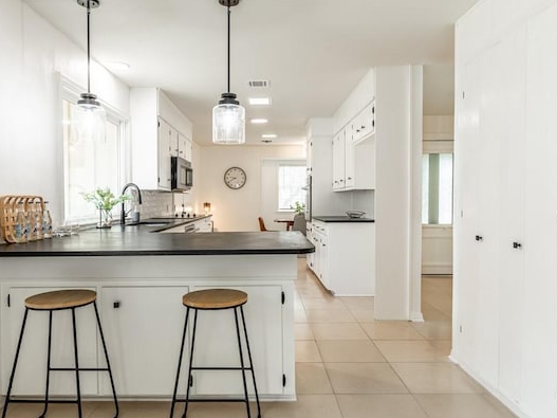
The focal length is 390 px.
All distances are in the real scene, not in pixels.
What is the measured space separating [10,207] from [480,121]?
3040mm

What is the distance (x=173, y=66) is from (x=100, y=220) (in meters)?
1.63

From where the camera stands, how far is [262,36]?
10.1ft

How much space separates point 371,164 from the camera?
16.6 feet

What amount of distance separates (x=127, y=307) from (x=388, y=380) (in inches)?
70.3

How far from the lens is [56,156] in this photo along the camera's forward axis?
2.88 meters

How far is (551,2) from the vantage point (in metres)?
2.02

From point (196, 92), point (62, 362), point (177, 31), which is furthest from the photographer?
point (196, 92)

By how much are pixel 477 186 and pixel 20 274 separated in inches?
116

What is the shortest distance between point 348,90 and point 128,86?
8.57 ft

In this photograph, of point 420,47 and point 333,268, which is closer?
point 420,47

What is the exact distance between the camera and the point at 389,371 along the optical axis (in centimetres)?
280

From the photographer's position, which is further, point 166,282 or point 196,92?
point 196,92

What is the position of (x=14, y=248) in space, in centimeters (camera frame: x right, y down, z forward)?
(-148, 22, 209)

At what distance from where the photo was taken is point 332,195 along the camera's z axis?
6.44 m

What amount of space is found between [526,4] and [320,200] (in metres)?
4.38

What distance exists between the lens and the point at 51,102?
2.79m

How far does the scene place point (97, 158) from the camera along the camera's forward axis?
3.87 metres

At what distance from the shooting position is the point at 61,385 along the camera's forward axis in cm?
227

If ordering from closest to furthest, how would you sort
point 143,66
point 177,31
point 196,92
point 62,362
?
point 62,362
point 177,31
point 143,66
point 196,92

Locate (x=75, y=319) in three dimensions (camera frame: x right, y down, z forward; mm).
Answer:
(-1219, 659, 2258)

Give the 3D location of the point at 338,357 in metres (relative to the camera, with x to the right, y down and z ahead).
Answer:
(0.46, 1.14, 3.03)

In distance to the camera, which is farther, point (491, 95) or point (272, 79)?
point (272, 79)
